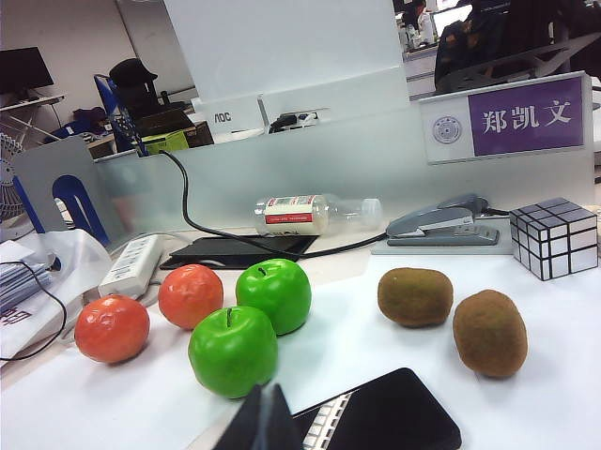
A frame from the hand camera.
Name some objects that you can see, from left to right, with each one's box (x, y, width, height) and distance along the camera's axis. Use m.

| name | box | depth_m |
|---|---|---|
| black computer monitor | [0, 47, 54, 52] | 3.474 |
| white plastic bag | [0, 230, 112, 128] | 0.679 |
| red tomato | [74, 294, 75, 69] | 0.466 |
| white power strip | [98, 234, 64, 64] | 0.620 |
| red tomato | [158, 264, 65, 65] | 0.485 |
| black tablet | [160, 235, 157, 35] | 0.697 |
| green apple | [188, 307, 90, 91] | 0.360 |
| green apple | [236, 259, 76, 76] | 0.430 |
| clear plastic bottle | [254, 194, 129, 41] | 0.646 |
| black smartphone | [293, 368, 168, 82] | 0.318 |
| brown kiwi | [378, 268, 75, 59] | 0.392 |
| gray stapler | [386, 194, 113, 52] | 0.524 |
| clear plastic bottle | [407, 24, 12, 26] | 3.610 |
| black computer monitor | [431, 4, 41, 34] | 3.537 |
| brown kiwi | [453, 290, 75, 87] | 0.313 |
| purple name plate | [469, 78, 114, 79] | 0.499 |
| mirror puzzle cube | [510, 198, 88, 82] | 0.408 |

